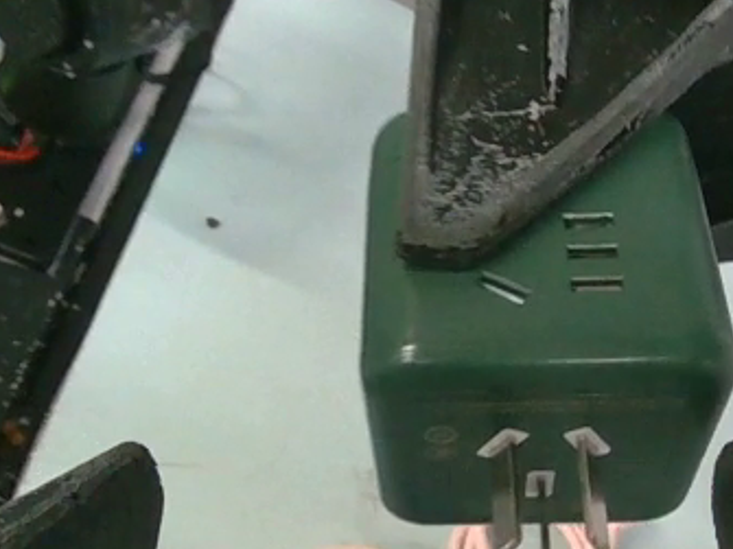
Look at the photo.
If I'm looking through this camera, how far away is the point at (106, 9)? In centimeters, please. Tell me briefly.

The depth of the point at (106, 9) is 43.1 cm.

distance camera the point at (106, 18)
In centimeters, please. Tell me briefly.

The point at (106, 18) is at a depth of 43.3 cm.

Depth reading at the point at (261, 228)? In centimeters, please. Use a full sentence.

From the viewpoint of this photo, the point at (261, 228) is 56.9 cm away.

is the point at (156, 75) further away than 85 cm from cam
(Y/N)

N

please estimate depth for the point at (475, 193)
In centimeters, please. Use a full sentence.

From the lens, the point at (475, 193) is about 14.5 cm away.

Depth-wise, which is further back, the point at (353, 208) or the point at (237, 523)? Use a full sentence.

In this photo, of the point at (353, 208) and the point at (237, 523), the more distant one is the point at (353, 208).

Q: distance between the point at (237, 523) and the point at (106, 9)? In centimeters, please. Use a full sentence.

The distance of the point at (237, 523) from the point at (106, 9) is about 24.6 cm.

